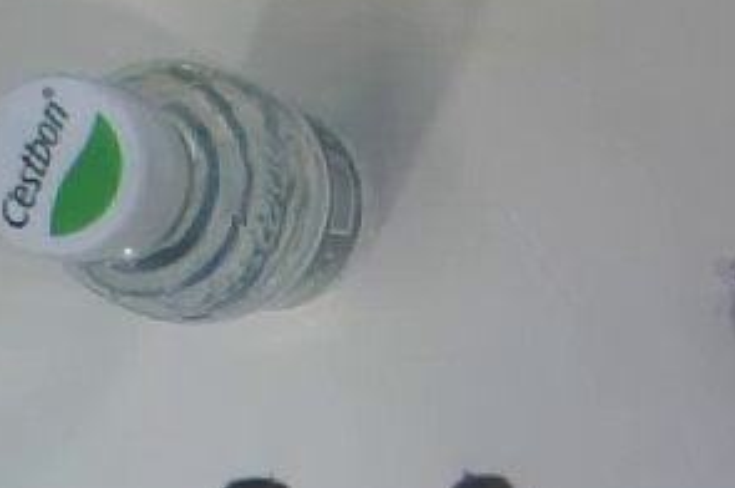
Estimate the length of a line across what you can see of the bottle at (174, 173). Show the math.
Real span ≈ 5.5 cm
Edge pixels: (105, 297), (230, 76)
Apparent span = √((230 - 105)² + (297 - 76)²) = 254 px
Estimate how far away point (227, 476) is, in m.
0.384
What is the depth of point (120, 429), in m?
0.390
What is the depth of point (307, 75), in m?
0.381
